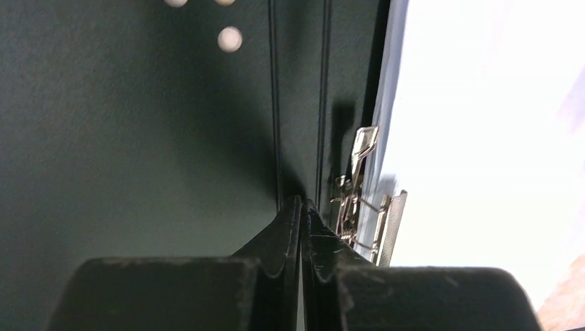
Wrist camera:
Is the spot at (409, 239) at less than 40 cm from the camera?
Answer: Yes
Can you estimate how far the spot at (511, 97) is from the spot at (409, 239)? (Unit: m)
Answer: 0.097 m
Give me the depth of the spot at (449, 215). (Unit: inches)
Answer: 7.4 in
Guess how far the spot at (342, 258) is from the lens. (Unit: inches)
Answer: 3.1 in
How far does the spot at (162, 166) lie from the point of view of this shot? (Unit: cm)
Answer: 12.8 cm
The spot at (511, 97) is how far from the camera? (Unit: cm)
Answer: 14.8 cm
